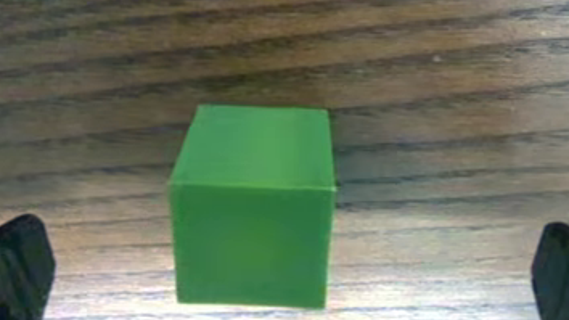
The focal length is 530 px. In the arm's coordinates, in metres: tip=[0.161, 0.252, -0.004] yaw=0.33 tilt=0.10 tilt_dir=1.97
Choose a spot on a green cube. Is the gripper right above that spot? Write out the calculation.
Green cube: at (251, 177)
Spot straight below the gripper: (291, 249)
Error right in the image ≈ -0.006 m
Error up in the image ≈ 0.021 m
Image right, in the arm's axes = (cos(yaw), sin(yaw)) = (cos(0.33), sin(0.33)) = (0.946, 0.324)
Image up, in the arm's axes = (-sin(yaw), cos(yaw)) = (-0.324, 0.946)
Move = error right * image right + error up * image up = -0.006 * (0.946, 0.324) + 0.021 * (-0.324, 0.946) = (-0.012, 0.018) m
Goal = tip + move = (0.161, 0.252) + (-0.012, 0.018) = (0.149, 0.270) m
Length of the move = sqrt((-0.012)^2 + 0.018^2) = 0.022 m
Lined up (within 0.02 m)? 0.022 >= 0.02, so no
